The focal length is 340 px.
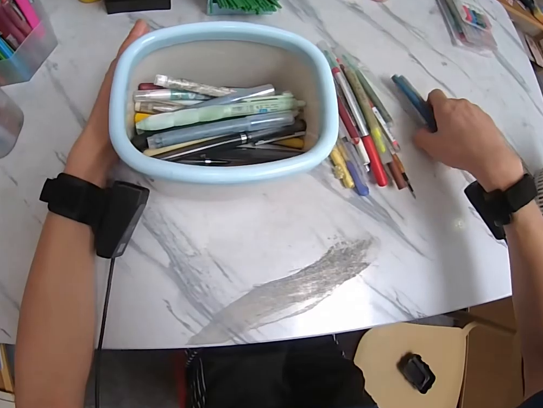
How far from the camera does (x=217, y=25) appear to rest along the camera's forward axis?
235 millimetres

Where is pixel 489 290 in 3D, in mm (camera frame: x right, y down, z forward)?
(291, 108, 365)

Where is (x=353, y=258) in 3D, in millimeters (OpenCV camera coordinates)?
(87, 57, 345)

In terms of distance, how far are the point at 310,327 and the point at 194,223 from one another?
0.157m

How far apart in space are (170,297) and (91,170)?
14.0 centimetres

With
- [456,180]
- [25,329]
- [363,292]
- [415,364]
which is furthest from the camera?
[415,364]

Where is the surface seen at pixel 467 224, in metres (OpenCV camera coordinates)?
(0.251, 0.022, 0.376)

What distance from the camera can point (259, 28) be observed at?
0.788ft

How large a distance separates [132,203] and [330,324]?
0.228 metres

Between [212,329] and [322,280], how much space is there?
12.1cm

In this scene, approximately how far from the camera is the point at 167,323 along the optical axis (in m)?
0.297

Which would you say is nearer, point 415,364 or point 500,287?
point 500,287

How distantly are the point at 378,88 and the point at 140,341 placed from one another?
0.393 metres

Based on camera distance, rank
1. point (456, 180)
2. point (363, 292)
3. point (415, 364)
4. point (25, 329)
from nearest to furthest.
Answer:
point (25, 329) → point (363, 292) → point (456, 180) → point (415, 364)

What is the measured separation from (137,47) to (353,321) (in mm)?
327

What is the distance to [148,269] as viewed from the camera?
11.94 inches

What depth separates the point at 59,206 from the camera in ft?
0.797

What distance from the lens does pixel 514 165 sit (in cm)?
26.5

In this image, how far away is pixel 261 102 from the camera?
26.6 centimetres

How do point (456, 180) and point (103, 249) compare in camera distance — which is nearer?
point (103, 249)

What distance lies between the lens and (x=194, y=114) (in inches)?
9.73

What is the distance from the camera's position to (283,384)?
0.427 metres

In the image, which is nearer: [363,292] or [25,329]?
[25,329]
